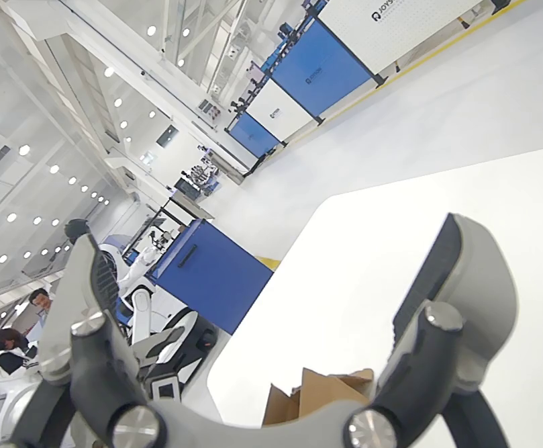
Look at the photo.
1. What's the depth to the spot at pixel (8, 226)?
About 229.9 in.
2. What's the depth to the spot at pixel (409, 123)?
About 105.6 in.
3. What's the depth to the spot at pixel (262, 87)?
About 216.8 in.
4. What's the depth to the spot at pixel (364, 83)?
About 175.6 in.
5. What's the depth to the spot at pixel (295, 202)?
About 142.7 in.
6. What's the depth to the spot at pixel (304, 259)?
About 32.2 in.
